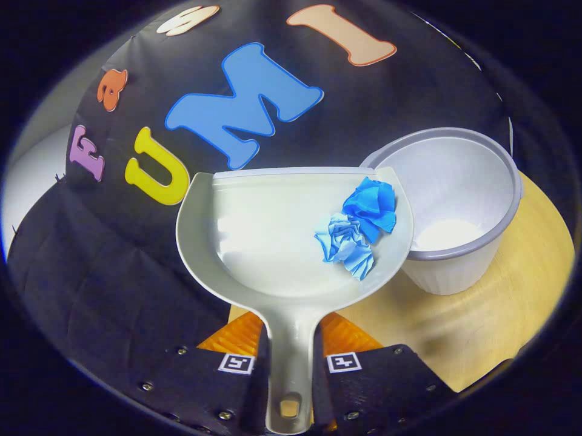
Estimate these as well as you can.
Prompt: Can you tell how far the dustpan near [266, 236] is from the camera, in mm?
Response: Its depth is about 167mm.

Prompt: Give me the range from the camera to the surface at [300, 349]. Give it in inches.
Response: Approximately 3.5in.

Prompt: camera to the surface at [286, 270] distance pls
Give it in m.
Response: The camera is 0.155m from the surface at [286, 270].

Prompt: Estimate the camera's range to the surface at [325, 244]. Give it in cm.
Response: Looks like 15.5cm.

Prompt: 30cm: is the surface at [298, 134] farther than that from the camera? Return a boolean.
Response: true

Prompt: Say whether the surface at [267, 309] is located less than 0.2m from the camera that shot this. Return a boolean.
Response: true

